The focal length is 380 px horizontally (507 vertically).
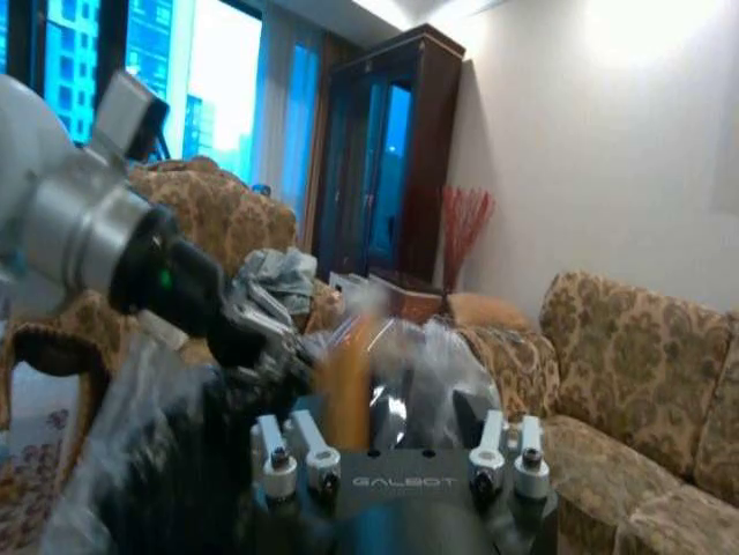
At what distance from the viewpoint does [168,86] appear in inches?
135.61

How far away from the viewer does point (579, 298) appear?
1.835 metres

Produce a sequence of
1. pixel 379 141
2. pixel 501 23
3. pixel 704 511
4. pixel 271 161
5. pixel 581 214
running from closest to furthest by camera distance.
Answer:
pixel 704 511
pixel 581 214
pixel 501 23
pixel 379 141
pixel 271 161

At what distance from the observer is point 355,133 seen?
3532 mm

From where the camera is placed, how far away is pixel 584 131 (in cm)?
215.3

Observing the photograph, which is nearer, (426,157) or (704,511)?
(704,511)

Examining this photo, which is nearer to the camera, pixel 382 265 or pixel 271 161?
pixel 382 265

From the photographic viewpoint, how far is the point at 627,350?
163.1cm

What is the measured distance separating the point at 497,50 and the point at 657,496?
2.278 metres

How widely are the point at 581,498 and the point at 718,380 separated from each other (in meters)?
0.723

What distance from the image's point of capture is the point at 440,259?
305.7 centimetres

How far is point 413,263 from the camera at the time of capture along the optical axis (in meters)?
2.984

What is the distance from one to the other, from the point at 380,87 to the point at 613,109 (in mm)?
1779

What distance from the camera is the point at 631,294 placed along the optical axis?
1677 mm

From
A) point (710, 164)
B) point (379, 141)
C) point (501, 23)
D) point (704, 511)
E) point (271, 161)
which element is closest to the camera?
point (704, 511)

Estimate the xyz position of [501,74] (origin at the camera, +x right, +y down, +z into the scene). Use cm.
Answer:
(90.7, -109.8, 263.2)

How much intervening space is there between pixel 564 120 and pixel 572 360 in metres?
1.128

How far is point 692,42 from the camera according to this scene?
177.2 cm

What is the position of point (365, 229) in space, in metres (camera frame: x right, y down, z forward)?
(-0.062, -0.345, 3.226)

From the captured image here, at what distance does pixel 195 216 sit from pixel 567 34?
2265 mm

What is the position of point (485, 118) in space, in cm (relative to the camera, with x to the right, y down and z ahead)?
(82.1, -89.7, 272.7)

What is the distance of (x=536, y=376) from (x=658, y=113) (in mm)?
1175
